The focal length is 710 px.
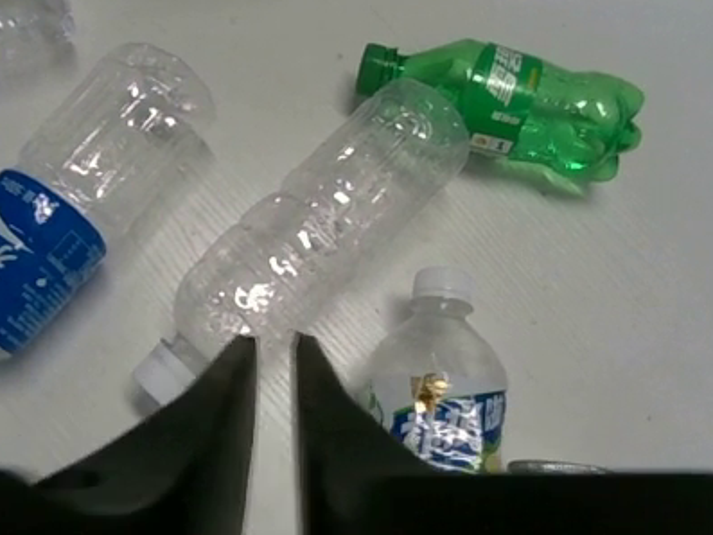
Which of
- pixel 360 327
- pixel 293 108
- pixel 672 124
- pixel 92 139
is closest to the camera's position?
pixel 92 139

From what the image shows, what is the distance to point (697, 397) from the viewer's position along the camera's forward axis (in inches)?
16.34

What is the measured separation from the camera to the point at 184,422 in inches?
3.74

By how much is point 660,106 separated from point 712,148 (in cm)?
4.3

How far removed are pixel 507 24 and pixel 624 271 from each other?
180 millimetres

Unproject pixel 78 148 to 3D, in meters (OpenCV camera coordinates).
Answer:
(-0.134, -0.057, 0.328)

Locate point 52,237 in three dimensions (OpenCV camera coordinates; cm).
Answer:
(-13.9, -1.4, 31.2)

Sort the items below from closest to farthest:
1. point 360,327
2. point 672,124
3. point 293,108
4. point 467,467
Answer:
point 467,467 → point 360,327 → point 293,108 → point 672,124

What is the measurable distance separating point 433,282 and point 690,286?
0.18 metres

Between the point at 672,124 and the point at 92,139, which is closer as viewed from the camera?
the point at 92,139

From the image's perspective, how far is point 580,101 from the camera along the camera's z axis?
397 millimetres

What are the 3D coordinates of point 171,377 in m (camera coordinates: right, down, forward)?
(-0.086, 0.051, 0.320)

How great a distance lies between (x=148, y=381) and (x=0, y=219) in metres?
0.10

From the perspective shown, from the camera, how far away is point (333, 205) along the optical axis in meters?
0.34

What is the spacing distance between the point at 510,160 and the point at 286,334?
0.577 ft

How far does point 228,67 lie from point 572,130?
0.666ft

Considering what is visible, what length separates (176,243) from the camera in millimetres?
382

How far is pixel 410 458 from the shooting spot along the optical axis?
0.09 m

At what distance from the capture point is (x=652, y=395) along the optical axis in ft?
1.34

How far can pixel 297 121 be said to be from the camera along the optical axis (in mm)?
421

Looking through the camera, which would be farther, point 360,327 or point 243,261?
point 360,327

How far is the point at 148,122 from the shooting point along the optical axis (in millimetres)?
344

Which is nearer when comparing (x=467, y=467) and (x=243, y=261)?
(x=467, y=467)
